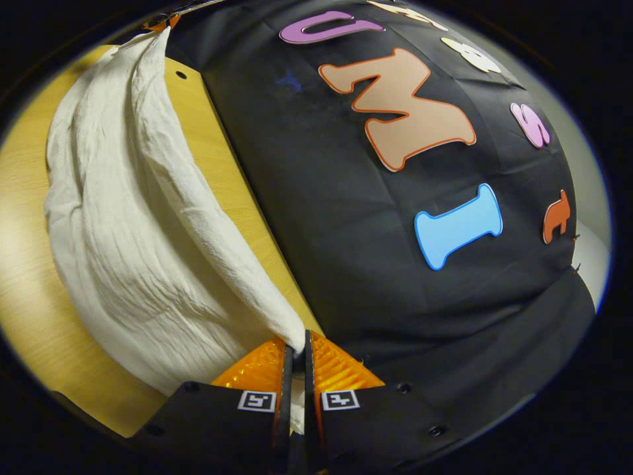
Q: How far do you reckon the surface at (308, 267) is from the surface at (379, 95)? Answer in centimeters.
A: 54 centimeters
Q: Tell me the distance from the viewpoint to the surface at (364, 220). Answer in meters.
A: 0.48 meters
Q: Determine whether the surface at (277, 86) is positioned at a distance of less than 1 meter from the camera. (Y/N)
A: Y
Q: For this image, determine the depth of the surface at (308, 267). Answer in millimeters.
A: 545 millimeters
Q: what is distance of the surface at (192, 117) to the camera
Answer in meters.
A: 0.38 meters
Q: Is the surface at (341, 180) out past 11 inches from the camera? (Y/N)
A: Y
